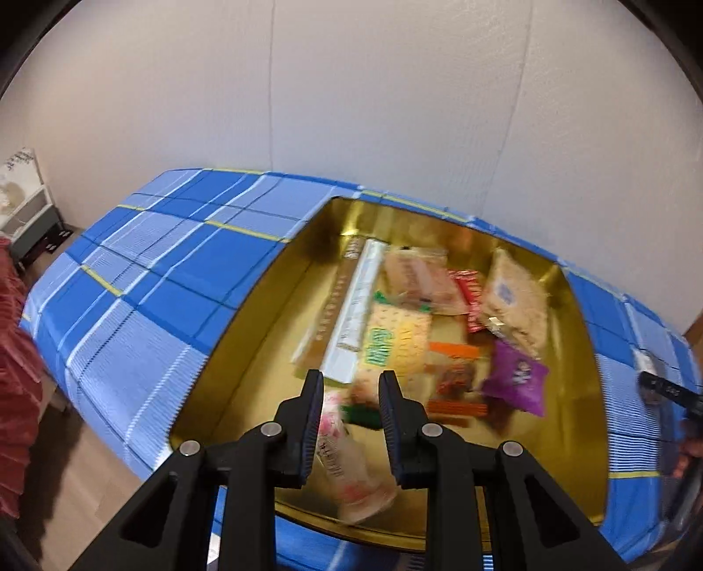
Seen from the camera, the surface at (x=567, y=271) lies at a depth of 32.1 cm.
The surface at (x=554, y=455) has a depth from the camera of 14.9 cm.
Of the surface at (x=416, y=529) and the surface at (x=127, y=208), the camera is farther from the surface at (x=127, y=208).
The estimated depth of the surface at (x=467, y=298) from the camera is 23.7 cm.
The camera is separated from the surface at (x=270, y=321) by 21.3 cm.
